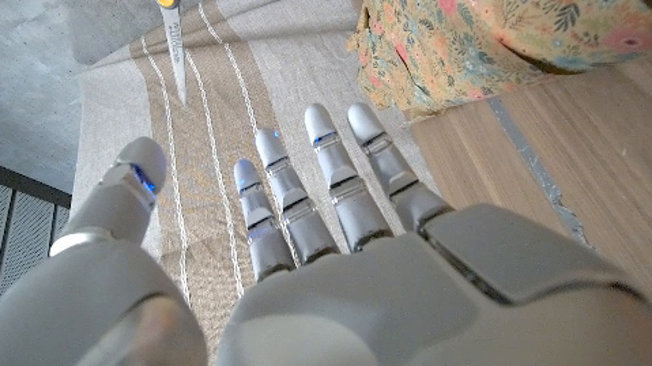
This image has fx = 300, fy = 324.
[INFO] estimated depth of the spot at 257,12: 86 centimetres
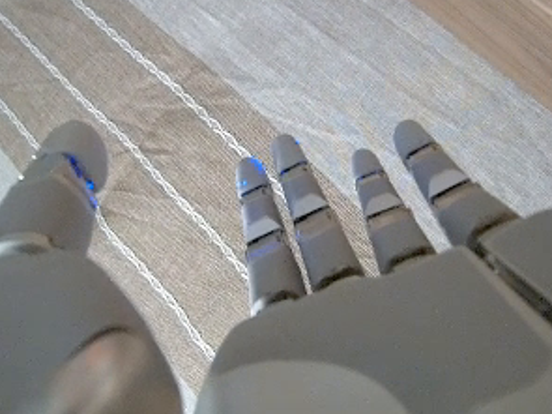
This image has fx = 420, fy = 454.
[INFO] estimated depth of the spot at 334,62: 54 centimetres
